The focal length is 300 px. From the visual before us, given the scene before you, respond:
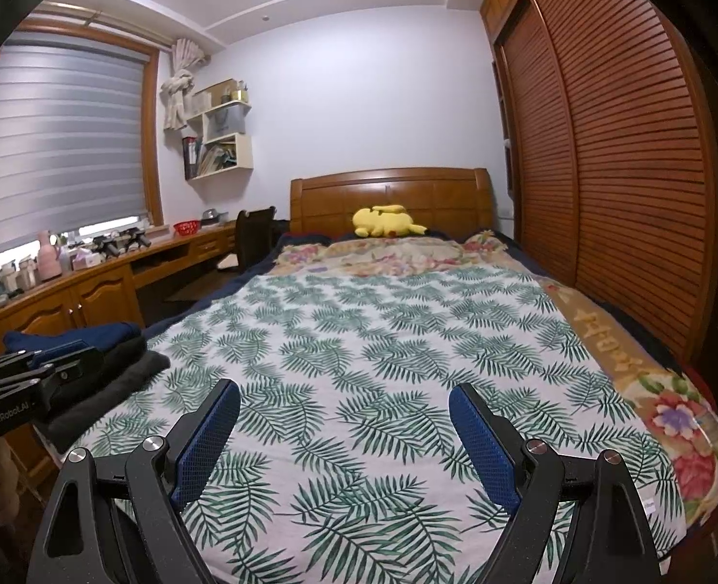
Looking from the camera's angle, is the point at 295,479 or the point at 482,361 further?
the point at 482,361

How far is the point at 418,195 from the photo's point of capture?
6.435 ft

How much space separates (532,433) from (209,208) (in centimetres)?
270.6

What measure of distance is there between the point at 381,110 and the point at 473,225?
1.073 metres

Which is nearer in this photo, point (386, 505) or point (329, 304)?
point (386, 505)

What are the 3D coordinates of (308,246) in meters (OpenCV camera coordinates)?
(-0.320, -0.295, 1.874)

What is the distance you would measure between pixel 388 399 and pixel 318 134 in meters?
2.103

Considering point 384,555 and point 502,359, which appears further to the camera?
point 502,359

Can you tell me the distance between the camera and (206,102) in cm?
190.0

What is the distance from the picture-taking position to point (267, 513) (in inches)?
10.59

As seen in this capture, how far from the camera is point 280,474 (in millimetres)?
335

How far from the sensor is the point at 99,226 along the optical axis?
131.4 cm

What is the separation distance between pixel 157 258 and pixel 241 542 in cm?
167.4

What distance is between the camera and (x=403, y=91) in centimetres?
184.1

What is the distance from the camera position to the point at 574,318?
1.927 ft

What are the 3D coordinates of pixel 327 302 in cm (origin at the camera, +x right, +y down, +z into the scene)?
(-10.6, 3.4, 98.9)

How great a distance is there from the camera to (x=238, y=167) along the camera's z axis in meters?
1.988

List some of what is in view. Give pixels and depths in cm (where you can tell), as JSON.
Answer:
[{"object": "yellow plush toy", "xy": [386, 220], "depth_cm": 185.0}, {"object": "whole window blind", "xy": [63, 145]}]
